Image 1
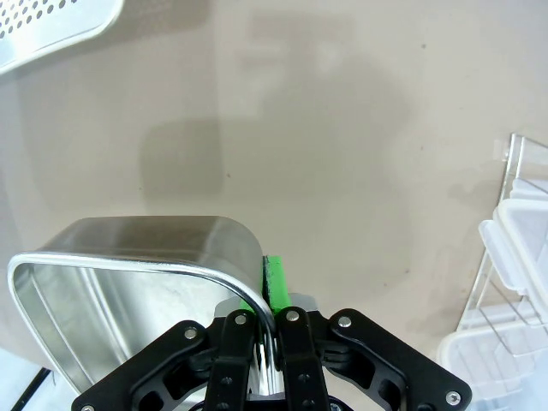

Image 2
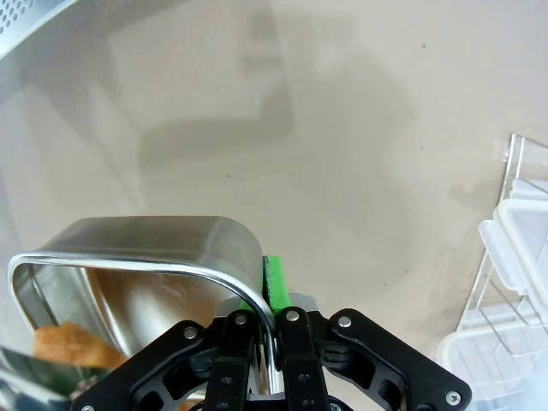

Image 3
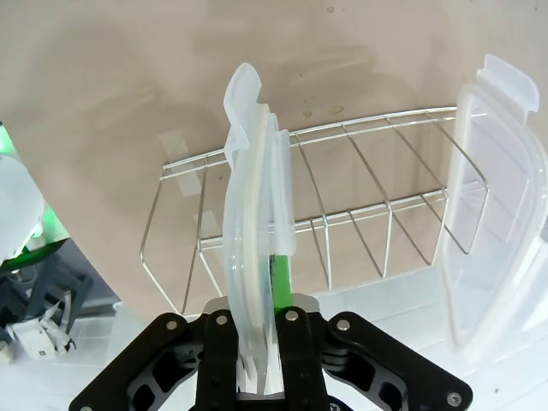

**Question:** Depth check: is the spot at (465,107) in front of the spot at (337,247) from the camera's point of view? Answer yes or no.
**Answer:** Yes

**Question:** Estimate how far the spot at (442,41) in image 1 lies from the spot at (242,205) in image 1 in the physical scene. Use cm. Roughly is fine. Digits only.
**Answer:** 22

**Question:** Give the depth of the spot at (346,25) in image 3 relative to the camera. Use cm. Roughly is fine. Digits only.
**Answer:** 19

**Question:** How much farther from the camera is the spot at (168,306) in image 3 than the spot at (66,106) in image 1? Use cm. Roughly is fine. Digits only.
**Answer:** 12

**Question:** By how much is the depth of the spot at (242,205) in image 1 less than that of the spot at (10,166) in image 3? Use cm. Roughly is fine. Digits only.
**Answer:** 8

